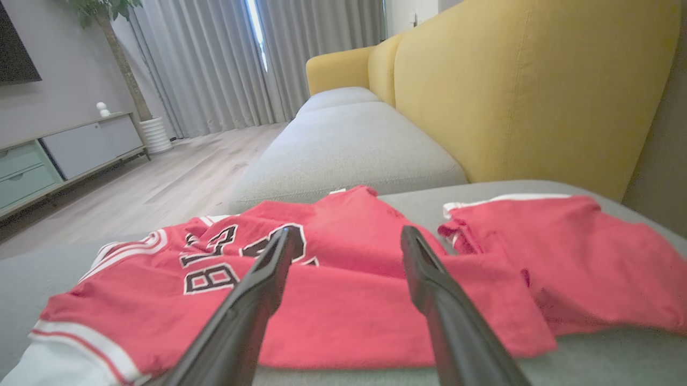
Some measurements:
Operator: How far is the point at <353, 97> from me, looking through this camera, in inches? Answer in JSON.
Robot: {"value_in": 69.2}
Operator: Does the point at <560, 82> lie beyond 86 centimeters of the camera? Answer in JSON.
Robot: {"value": false}
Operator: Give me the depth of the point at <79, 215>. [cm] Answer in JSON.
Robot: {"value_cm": 161.4}
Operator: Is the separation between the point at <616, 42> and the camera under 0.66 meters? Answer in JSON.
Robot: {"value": true}
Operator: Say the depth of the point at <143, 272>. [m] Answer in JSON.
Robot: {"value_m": 0.270}
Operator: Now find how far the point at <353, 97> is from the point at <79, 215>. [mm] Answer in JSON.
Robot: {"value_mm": 1914}
